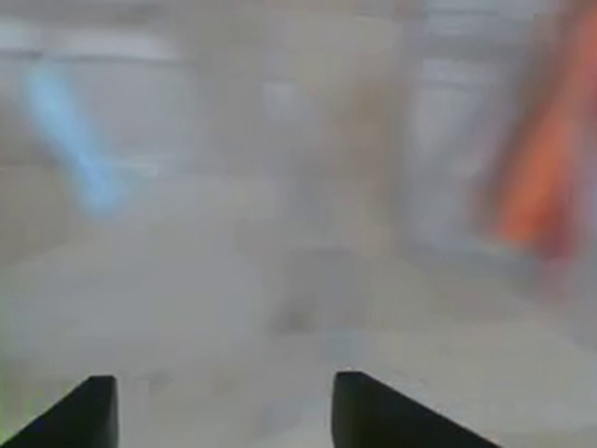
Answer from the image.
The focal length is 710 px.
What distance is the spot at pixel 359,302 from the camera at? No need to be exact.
23 centimetres
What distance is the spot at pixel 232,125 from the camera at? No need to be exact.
19 centimetres
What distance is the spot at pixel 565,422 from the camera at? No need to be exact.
30 centimetres
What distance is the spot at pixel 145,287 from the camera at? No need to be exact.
19 centimetres
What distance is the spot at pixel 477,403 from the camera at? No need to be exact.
27 centimetres
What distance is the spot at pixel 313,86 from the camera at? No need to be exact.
21 centimetres
